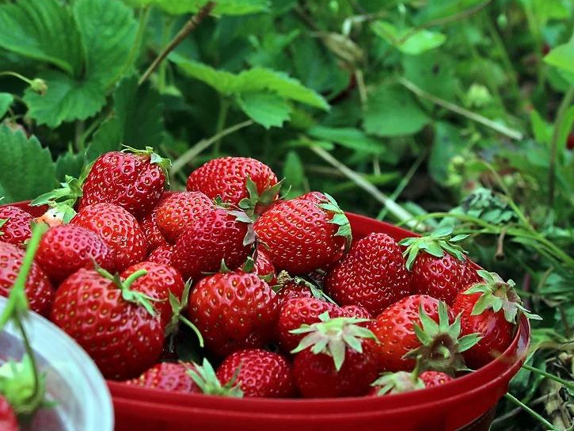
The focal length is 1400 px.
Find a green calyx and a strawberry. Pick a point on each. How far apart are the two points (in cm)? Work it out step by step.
Green calyx: pixel (333, 337), depth ≈ 42.8 cm
Strawberry: pixel (110, 321), depth ≈ 42.4 cm
Gap across the image ≈ 6.8 cm
Depth gap = 42.8 − 42.4 = 0.4 cm
Total distance = √(gap across the image² + depth gap²) = √(6.8² + 0.4²) = 6.8 cm
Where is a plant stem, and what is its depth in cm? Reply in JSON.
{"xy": [178, 38], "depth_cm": 59.7}
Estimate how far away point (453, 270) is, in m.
0.48
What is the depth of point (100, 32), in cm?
63.1
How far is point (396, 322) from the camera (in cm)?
44.6
